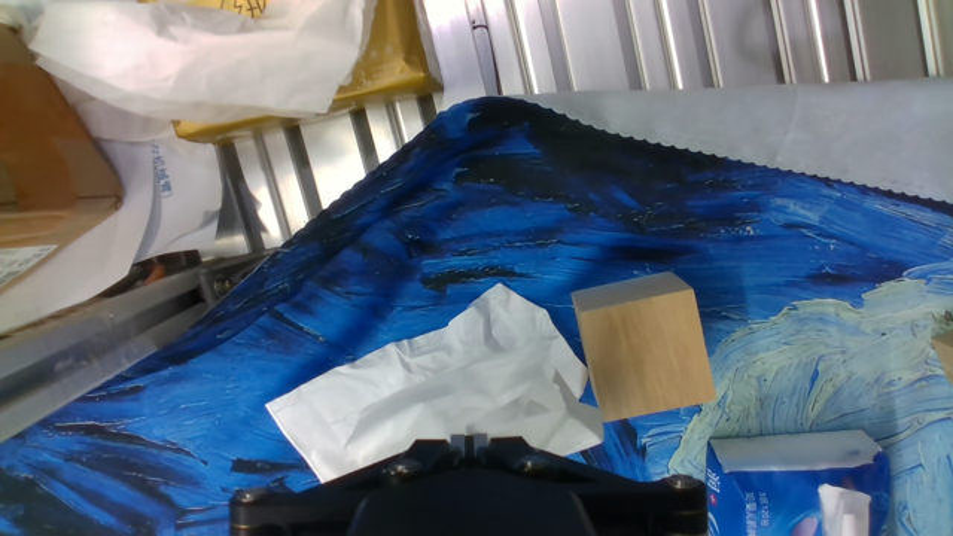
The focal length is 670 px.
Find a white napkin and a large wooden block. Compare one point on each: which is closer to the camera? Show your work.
White napkin: pixel (484, 377), depth: about 40.0 cm
Large wooden block: pixel (636, 313), depth: about 34.2 cm
Comparison: 34.2 < 40.0
Answer: large wooden block
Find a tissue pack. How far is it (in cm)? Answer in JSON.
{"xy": [769, 471], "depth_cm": 36.9}
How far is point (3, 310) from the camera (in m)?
0.40
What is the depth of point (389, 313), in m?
0.40
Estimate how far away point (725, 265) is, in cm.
39.2
